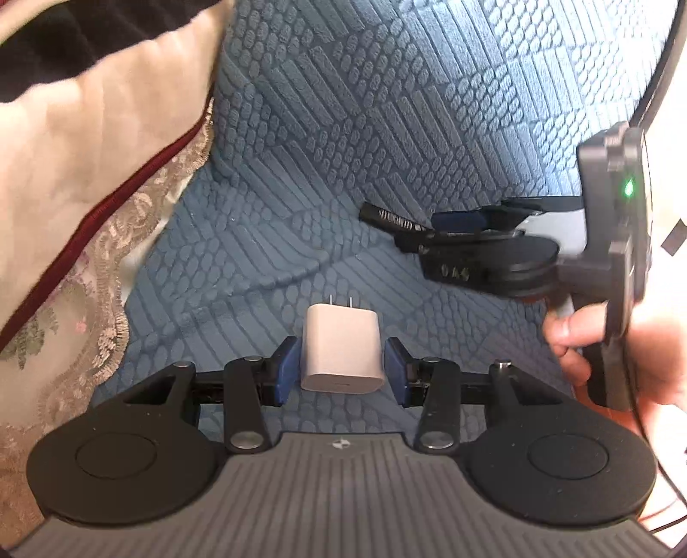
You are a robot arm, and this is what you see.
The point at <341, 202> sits 0.279 meters from the camera.
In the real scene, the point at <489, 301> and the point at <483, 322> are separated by 0.028 meters, point to point.
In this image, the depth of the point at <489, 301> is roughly 0.268 meters.
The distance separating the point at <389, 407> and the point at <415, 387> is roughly 0.088 meters.
